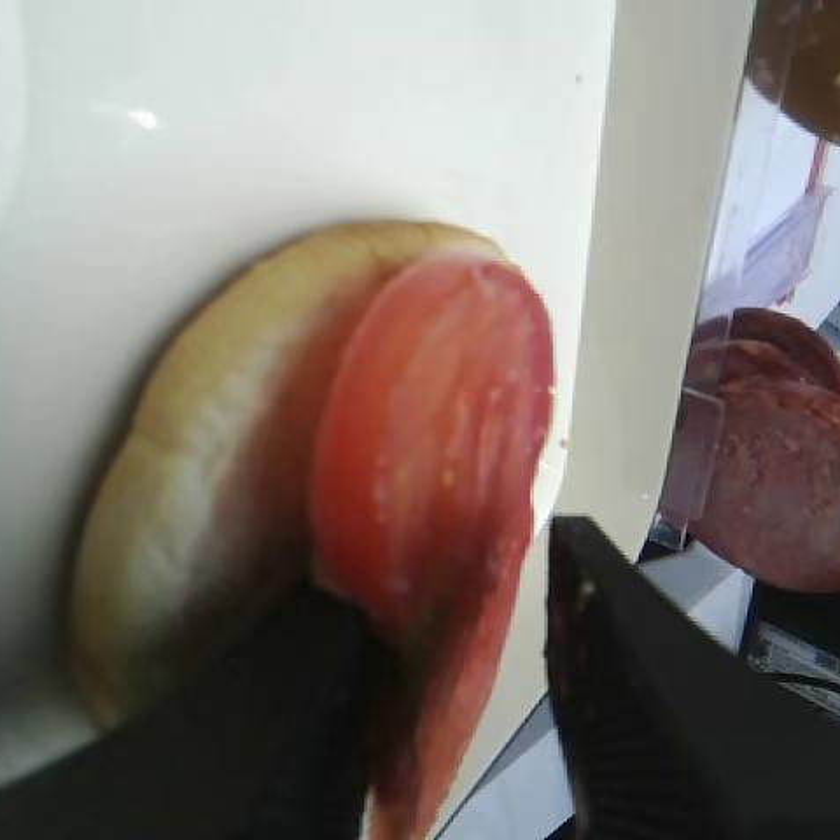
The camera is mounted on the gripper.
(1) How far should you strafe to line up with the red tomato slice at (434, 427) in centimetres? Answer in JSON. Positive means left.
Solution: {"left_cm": 0.5}
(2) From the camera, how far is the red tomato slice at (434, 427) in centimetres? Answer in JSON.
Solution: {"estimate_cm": 10.1}
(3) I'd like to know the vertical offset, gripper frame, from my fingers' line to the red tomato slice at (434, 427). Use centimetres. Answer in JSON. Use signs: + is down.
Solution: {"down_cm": -2.8}
